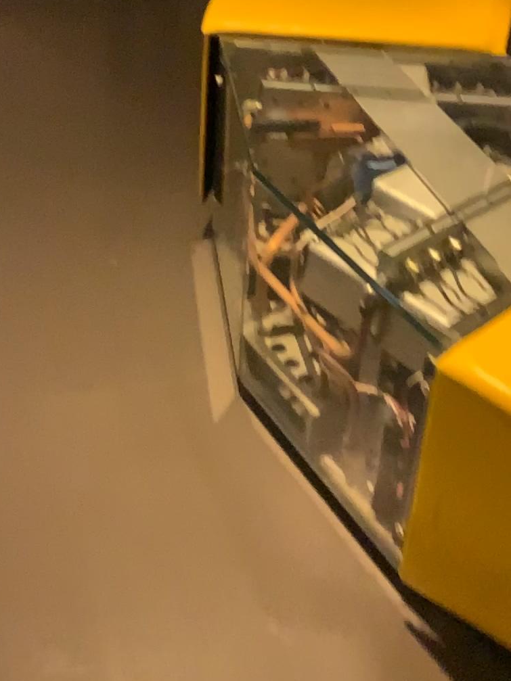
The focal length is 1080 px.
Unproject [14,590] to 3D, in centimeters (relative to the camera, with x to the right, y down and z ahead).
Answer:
(-35, 36, 165)

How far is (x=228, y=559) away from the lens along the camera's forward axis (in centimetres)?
171

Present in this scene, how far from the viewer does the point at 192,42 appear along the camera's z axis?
3150mm

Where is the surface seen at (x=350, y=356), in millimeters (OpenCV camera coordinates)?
(143, 24, 1651)

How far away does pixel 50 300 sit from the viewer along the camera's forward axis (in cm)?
218

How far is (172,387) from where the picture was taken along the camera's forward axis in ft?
6.61

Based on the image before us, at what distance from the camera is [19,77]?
2.91 m

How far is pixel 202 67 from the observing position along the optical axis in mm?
2198

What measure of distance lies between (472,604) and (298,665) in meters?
0.26

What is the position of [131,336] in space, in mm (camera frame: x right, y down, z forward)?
(-239, -9, 2112)

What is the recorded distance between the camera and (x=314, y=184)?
6.00ft

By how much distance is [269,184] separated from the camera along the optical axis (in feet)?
6.23

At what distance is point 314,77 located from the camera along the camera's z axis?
1990mm
